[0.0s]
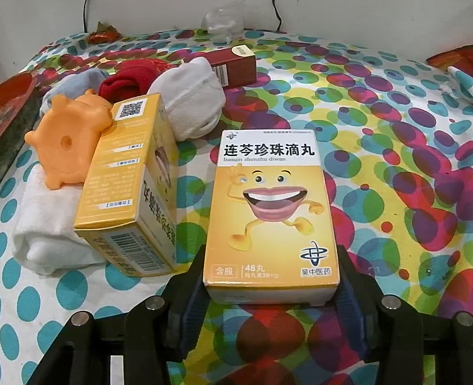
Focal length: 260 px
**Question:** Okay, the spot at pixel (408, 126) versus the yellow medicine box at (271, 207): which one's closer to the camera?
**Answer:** The yellow medicine box at (271, 207)

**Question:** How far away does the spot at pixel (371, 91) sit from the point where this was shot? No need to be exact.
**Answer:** Approximately 19 cm

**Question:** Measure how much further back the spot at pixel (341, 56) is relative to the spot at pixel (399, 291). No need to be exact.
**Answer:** Approximately 14 cm

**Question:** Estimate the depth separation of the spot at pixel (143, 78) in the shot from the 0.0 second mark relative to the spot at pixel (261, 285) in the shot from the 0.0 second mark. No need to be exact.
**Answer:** Approximately 6 cm

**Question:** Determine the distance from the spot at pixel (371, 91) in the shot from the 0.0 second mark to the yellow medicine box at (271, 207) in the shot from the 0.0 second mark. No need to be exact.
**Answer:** Approximately 15 cm

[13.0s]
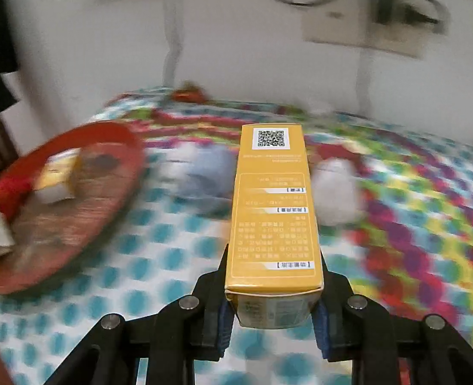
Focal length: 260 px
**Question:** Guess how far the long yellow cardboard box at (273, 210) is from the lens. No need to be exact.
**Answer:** Approximately 10 cm

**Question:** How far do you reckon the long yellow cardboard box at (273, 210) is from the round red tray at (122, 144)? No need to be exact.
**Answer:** Approximately 32 cm

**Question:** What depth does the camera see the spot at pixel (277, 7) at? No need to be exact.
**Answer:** Approximately 29 cm

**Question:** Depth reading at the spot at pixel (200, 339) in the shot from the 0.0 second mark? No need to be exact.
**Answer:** Approximately 10 cm

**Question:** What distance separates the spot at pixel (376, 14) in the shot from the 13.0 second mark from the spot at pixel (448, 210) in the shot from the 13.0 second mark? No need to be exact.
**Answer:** Approximately 22 cm

